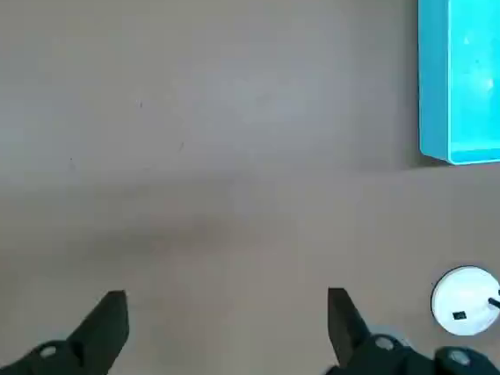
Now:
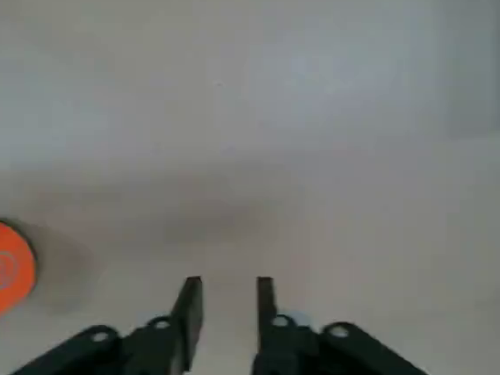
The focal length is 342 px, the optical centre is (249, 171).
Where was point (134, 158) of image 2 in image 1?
[37, 174]
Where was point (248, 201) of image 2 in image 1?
[155, 226]
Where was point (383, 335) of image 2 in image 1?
[282, 364]
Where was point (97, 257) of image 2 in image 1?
out of view
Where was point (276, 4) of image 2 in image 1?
[195, 36]
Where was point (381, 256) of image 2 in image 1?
[283, 286]
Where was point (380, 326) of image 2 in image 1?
[279, 355]
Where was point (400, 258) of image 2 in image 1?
[300, 288]
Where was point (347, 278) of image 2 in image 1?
[250, 307]
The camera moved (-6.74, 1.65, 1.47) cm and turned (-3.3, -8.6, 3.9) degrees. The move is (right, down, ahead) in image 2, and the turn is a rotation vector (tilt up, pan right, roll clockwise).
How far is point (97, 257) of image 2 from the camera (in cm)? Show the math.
Same point in image 1: out of view, so can't triangulate
Depth ≈ 65.0 cm
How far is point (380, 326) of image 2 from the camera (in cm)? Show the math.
Same point in image 1: (279, 355)
Lens distortion: small
Without the rotation = (279, 355) rotated by (3.3, 8.6, -3.9) degrees = (342, 331)
Shift in x = 342 − 380 = -38 px
Pixels from centre = 342 − 249 = 93 px
Depth = (focal length × move right − pixels from centre × move ahead) / shift = (342 × (-6.74) − 93 × 1.47) / (-38) = (-2305.08 − 136.71) / (-38) = -2441.79 / (-38) = 64.3 cm
